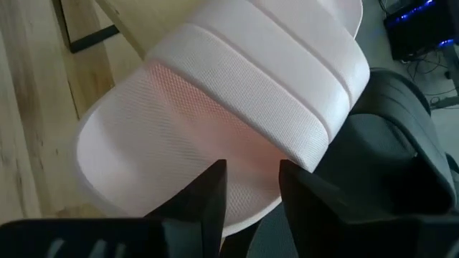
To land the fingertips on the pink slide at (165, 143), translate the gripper 4 cm left, 1 cm up and 1 cm forward.
